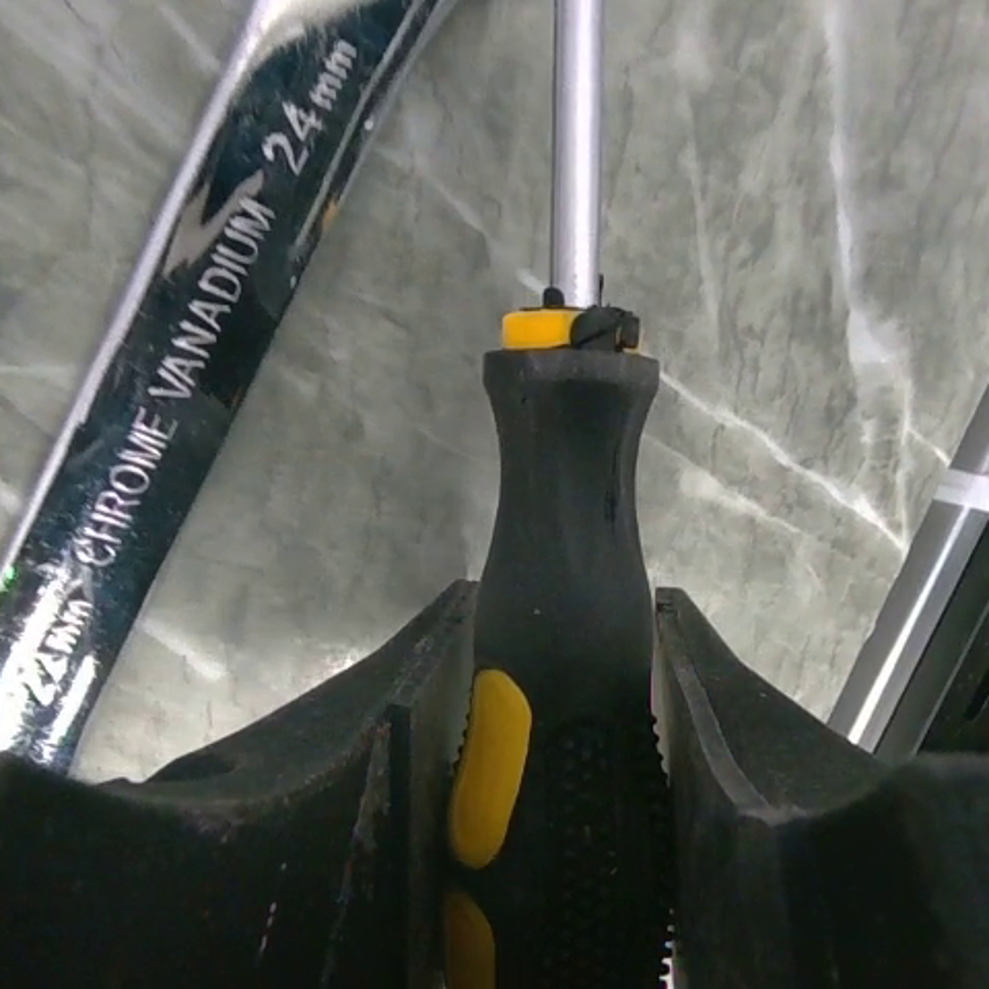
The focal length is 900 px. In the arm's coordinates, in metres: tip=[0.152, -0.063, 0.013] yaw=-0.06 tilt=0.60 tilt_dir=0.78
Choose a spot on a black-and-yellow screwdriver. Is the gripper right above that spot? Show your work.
Black-and-yellow screwdriver: at (559, 808)
Where the gripper would land: (544, 570)
Offset right in the image ≈ -0.020 m
Offset up in the image ≈ 0.003 m
Image right, in the arm's axes = (cos(yaw), sin(yaw)) = (cos(-0.06), sin(-0.06)) = (0.998, -0.060)
Image up, in the arm's axes = (-sin(yaw), cos(yaw)) = (0.060, 0.998)
Move = offset right × image right + offset up × image up = -0.020 × (0.998, -0.060) + 0.003 × (0.060, 0.998) = (-0.020, 0.004) m
Target = tip + move = (0.152, -0.063) + (-0.020, 0.004) = (0.132, -0.059) m
Length of the move = √((-0.020)² + 0.004²) = 0.02040 m
Lined up (within 0.02 m)? 0.02040 ≥ 0.02, so no
